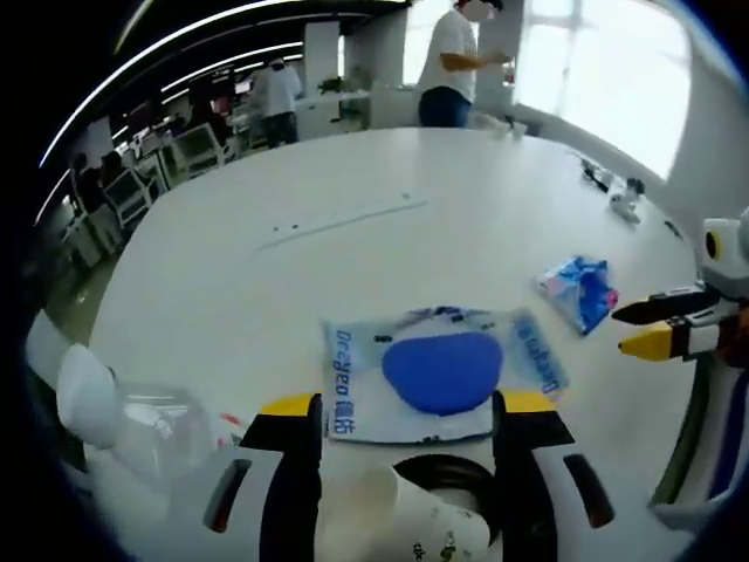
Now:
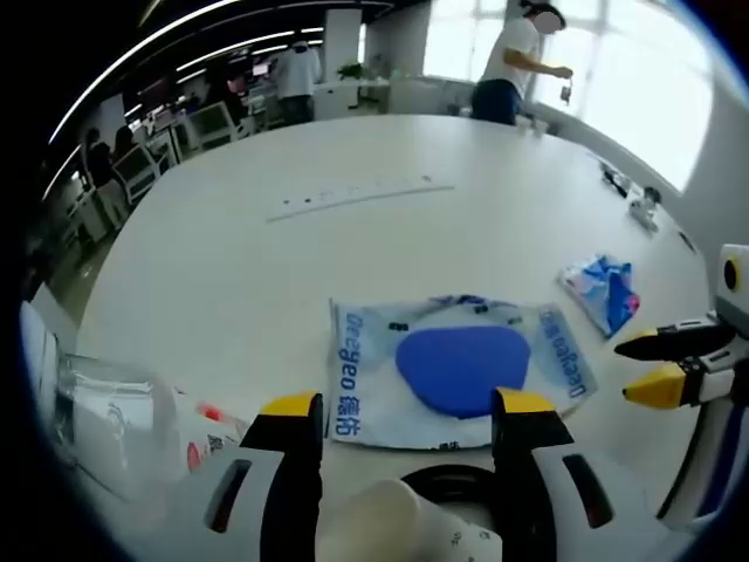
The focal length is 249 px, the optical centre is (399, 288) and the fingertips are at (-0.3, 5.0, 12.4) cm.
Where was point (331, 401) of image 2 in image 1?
[328, 406]
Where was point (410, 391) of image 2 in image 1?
[396, 394]
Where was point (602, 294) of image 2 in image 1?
[574, 294]
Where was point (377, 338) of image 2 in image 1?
[364, 350]
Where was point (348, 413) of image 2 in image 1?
[344, 415]
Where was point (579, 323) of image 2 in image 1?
[552, 324]
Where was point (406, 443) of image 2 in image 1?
[394, 438]
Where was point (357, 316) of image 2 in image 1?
[346, 332]
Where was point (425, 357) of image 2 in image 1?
[408, 364]
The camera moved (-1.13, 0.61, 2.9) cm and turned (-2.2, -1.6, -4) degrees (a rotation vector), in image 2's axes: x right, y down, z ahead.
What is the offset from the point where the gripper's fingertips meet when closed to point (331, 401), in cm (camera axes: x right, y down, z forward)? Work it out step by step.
Match in image 1: (328, 406)
Lens distortion: too large to triangulate
Depth ≈ 15.2 cm
Right of the camera ≈ -4.6 cm
Down from the camera ≈ 7.7 cm
Offset = (right, down, depth) − fingertips = (-4.6, 7.7, 15.2) − (-0.3, 5.0, 12.4) = (-4.3, 2.7, 2.8) cm
Between the fingers? no
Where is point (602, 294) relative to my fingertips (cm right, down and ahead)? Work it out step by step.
Match in image 1: (574, 294)
Lens distortion: too large to triangulate
Depth ≈ 20.9 cm
Right of the camera ≈ 22.6 cm
Down from the camera ≈ 0.6 cm
Offset = (right, down, depth) − fingertips = (22.6, 0.6, 20.9) − (-0.3, 5.0, 12.4) = (22.9, -4.4, 8.5) cm
Between the fingers? no
